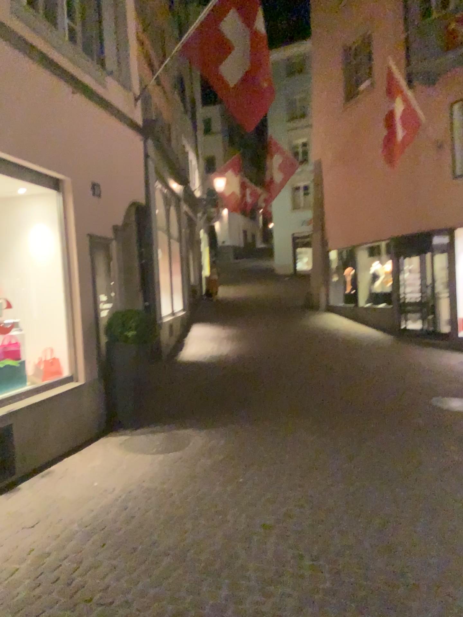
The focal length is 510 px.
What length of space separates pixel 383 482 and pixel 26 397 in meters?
3.09

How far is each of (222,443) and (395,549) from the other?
199cm

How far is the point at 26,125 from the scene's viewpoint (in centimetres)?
445

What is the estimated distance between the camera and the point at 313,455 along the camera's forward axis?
15.1 ft

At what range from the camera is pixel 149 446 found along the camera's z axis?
472cm

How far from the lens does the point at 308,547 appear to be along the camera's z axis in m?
3.12

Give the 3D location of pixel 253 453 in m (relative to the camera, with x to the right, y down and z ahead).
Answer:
(0.20, 1.36, 4.60)

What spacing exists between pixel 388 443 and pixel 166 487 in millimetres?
2310

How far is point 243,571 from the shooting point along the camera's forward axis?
9.34 feet

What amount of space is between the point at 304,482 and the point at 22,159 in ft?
11.8

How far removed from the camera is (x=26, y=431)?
4324mm

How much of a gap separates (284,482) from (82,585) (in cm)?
184

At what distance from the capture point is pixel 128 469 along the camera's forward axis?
4.17 meters

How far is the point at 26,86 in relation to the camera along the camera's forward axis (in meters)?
4.44

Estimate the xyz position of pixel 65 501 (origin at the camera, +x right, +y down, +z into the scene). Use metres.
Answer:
(-1.16, 1.40, 3.59)

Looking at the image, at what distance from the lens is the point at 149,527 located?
3.27 m

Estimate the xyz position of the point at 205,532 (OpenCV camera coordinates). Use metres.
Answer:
(-0.16, 1.46, 3.24)
